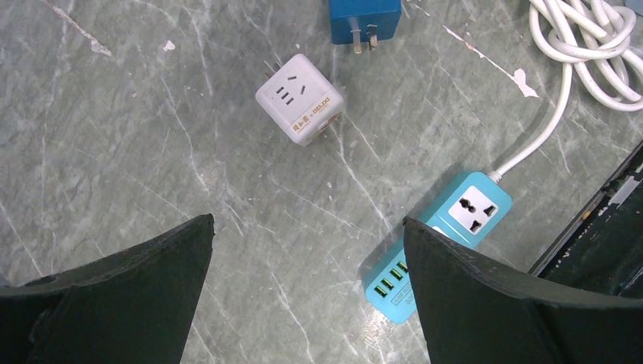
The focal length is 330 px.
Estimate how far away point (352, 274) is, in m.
0.338
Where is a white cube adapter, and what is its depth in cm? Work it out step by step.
Location: (299, 99)
Endpoints: (276, 122), (325, 78)
Size in pixels = √((325 − 276)² + (122 − 78)²) = 66 px
True size ≈ 5.6 cm
Distance from the camera = focal length × true size / size in pixels = 330 × 5.6 / 66 = 28.0 cm
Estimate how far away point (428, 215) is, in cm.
30.6
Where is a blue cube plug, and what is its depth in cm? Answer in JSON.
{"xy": [364, 19], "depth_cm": 27.6}
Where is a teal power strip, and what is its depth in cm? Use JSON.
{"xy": [459, 226], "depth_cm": 29.8}
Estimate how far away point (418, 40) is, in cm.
32.2
